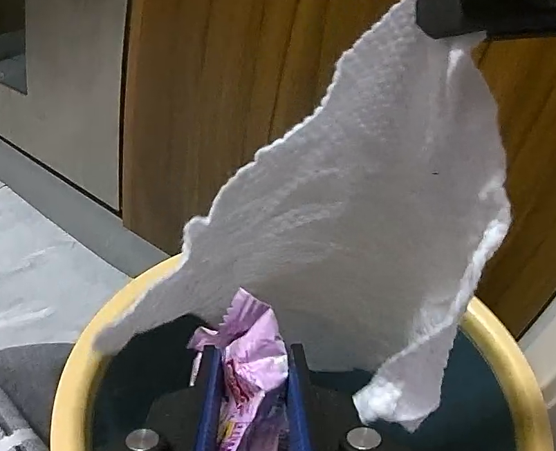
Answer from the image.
farther from camera: the spot at (90, 414) than the spot at (229, 161)? Yes or no?

no

What is the distance between the camera and the spot at (15, 412)?

7.0 inches

Please tell me the depth of the spot at (485, 112) as seen from the camera.

4.1 inches

Work out how far the spot at (44, 65) is from the camera's viewpoint.

17.6 inches

how far is it the spot at (15, 412) to the spot at (485, 112)

9.7 inches

Depth to the spot at (117, 139), please.

17.3 inches

